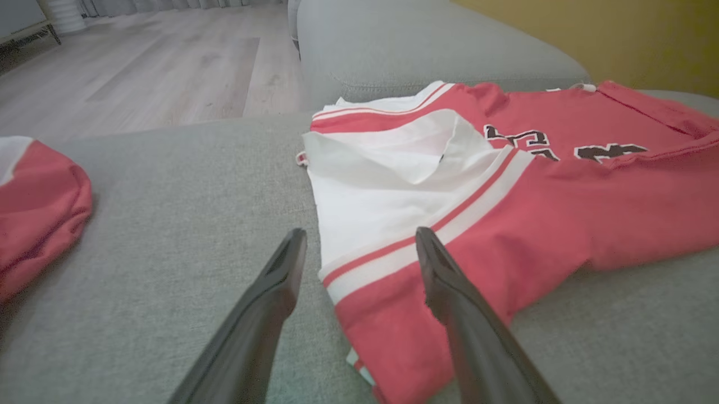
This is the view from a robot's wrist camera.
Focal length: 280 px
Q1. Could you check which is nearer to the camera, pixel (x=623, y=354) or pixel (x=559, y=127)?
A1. pixel (x=623, y=354)

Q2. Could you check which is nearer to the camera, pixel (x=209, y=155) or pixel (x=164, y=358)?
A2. pixel (x=164, y=358)

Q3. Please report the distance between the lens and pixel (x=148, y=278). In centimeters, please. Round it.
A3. 14

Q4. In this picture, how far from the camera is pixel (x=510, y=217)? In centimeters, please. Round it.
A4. 14

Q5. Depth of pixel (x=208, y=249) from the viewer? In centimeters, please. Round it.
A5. 15

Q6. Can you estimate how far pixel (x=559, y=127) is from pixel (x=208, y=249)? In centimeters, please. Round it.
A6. 31

